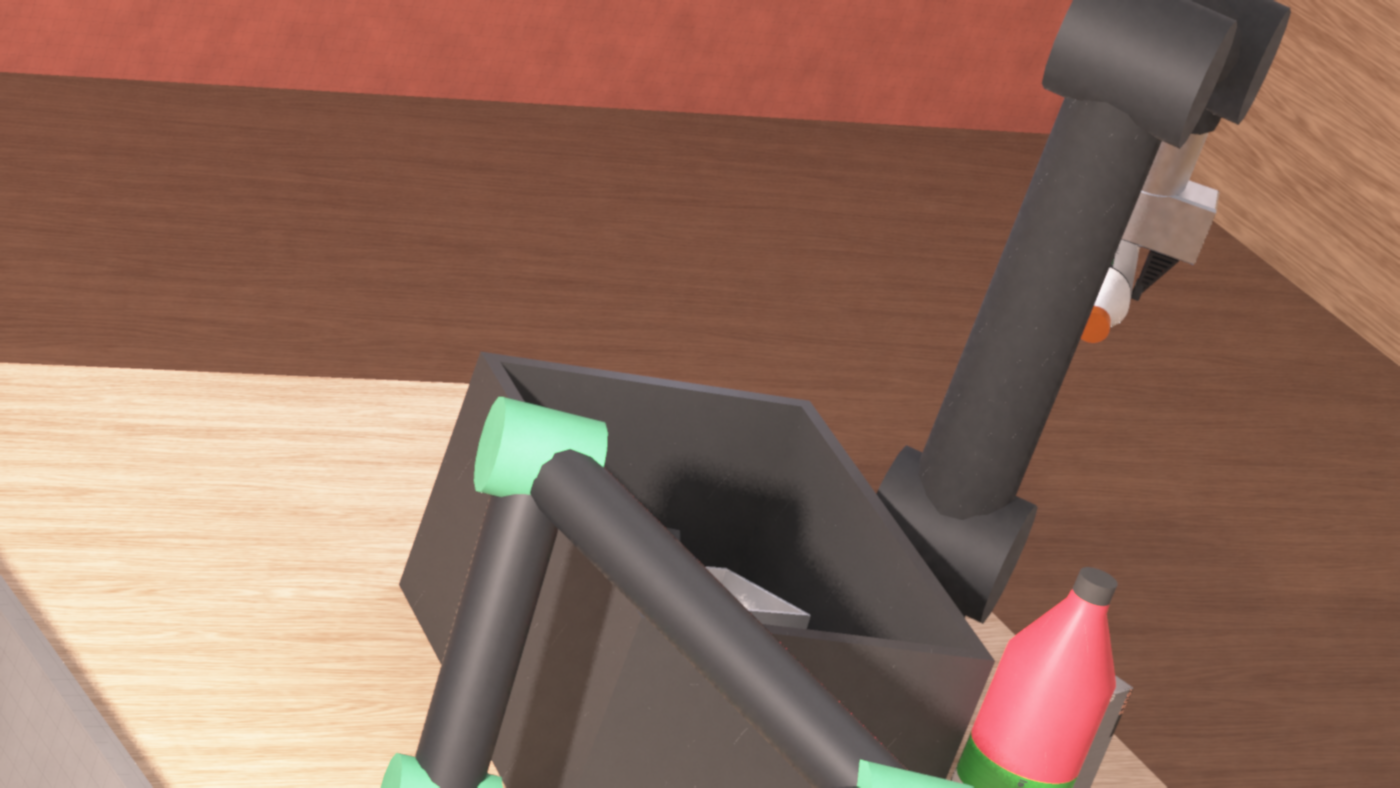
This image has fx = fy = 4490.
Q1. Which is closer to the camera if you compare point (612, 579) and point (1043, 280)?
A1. Point (612, 579)

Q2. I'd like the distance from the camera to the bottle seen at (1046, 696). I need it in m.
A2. 3.35 meters

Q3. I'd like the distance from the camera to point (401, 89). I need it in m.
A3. 6.35 meters

